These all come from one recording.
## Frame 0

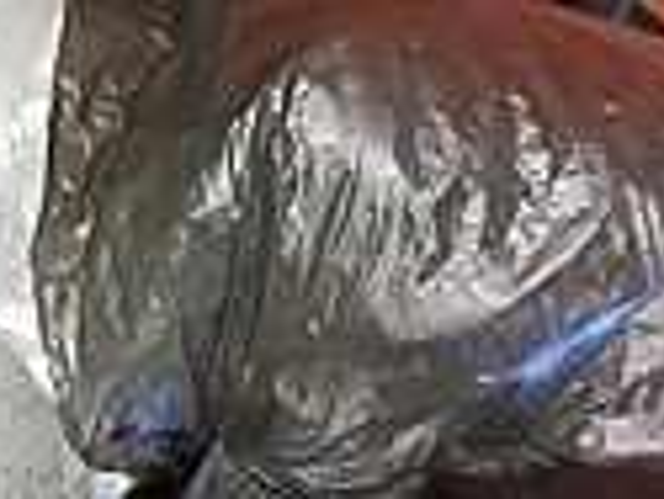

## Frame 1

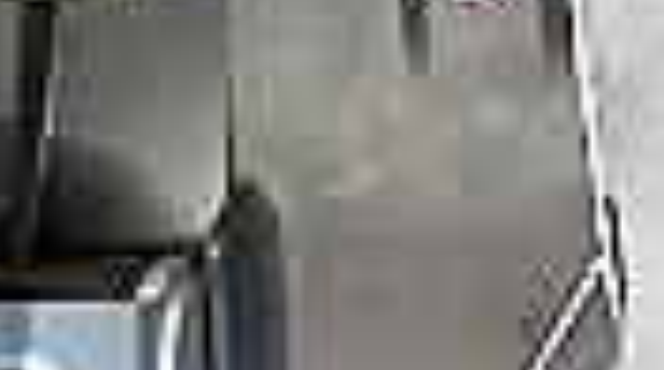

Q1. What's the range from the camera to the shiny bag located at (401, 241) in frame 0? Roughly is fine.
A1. 0.12 m

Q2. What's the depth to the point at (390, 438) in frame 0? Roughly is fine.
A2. 0.13 m

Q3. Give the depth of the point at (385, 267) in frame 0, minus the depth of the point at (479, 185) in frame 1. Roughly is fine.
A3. -0.30 m

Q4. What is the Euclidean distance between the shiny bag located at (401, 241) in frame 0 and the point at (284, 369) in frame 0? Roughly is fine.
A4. 0.04 m

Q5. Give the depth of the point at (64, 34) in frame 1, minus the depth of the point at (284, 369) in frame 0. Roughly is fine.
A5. 0.46 m

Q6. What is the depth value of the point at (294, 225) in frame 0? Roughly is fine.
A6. 0.12 m

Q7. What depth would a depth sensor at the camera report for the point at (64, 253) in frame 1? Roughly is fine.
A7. 0.51 m

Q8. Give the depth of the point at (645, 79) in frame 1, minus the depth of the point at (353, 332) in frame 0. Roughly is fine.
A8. 0.55 m

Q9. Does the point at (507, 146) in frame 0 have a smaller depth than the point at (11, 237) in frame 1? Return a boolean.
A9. true

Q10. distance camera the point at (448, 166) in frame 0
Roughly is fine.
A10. 0.13 m

